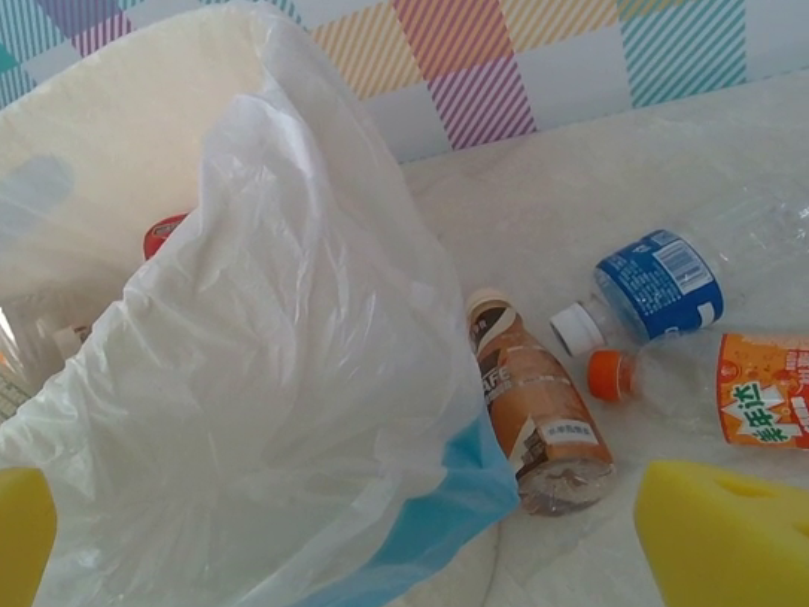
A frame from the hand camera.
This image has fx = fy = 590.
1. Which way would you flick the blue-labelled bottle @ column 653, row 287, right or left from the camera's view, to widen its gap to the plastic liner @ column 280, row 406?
right
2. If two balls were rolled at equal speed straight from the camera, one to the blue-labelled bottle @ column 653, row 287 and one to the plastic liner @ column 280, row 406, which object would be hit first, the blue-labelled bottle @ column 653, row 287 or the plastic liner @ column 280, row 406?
the plastic liner
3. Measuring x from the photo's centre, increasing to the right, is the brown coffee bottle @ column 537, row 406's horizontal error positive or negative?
positive
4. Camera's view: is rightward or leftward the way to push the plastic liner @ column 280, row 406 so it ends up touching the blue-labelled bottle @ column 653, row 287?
rightward
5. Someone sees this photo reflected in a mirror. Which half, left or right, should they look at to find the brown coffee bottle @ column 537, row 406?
left
